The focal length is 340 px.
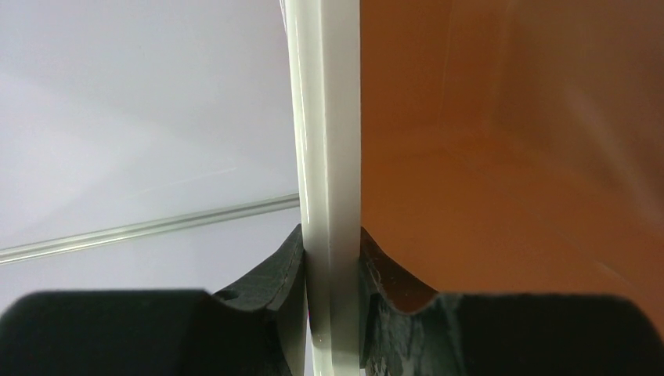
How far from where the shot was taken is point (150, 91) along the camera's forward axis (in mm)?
442

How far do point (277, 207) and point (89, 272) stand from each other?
1.577 feet

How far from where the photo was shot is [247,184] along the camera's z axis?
77.6 centimetres

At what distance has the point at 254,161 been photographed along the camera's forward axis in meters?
0.687

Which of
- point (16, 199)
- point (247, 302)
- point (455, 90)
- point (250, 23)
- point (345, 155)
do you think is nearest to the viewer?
point (247, 302)

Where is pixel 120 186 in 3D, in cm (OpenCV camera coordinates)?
(-41.5, -1.0, 64.7)

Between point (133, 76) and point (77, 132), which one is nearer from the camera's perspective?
point (133, 76)

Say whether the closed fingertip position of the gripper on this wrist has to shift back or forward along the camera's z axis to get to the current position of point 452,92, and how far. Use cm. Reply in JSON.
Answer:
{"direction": "forward", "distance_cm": 13.1}

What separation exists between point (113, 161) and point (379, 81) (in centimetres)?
51.0

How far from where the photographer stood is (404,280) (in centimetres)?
8.4

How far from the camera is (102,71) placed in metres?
0.394

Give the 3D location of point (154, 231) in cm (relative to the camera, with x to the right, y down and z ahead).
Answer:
(-46.1, 10.1, 85.9)

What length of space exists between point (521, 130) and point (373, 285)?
237mm

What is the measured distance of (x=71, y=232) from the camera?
0.787 m

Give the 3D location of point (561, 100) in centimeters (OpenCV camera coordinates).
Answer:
(15.6, -6.3, 23.1)

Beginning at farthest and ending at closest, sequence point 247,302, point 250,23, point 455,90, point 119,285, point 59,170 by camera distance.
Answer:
1. point 119,285
2. point 59,170
3. point 250,23
4. point 455,90
5. point 247,302

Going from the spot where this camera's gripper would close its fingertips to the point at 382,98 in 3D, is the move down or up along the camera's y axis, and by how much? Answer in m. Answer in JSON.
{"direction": "up", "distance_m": 0.092}

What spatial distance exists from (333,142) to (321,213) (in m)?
0.022

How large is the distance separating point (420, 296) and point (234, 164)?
0.646m

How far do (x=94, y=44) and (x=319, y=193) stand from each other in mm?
395

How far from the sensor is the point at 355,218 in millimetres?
104

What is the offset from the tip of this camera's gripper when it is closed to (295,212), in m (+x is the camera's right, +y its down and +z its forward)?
(-0.108, 0.039, 0.780)

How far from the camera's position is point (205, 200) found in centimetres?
80.7

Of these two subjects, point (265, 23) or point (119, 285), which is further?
point (119, 285)

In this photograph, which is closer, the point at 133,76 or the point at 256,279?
the point at 256,279

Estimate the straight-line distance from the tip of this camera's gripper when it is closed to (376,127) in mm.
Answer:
152

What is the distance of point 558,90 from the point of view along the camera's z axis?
0.230 meters
